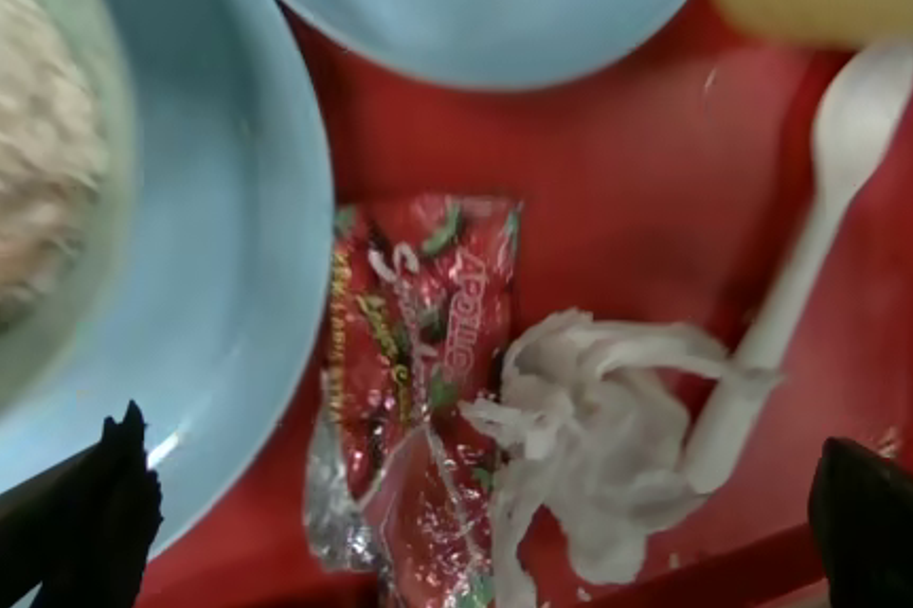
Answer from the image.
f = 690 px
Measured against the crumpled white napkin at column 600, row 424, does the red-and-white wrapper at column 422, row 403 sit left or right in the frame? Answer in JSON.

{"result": "left"}

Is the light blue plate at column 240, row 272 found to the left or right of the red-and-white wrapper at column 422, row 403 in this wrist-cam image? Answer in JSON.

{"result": "left"}

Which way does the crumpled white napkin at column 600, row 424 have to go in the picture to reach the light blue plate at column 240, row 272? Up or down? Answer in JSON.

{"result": "up"}

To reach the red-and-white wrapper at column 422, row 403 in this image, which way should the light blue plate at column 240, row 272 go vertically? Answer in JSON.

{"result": "down"}

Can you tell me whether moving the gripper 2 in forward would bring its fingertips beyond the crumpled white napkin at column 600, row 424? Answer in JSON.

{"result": false}

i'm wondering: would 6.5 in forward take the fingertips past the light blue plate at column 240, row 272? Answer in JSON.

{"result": true}

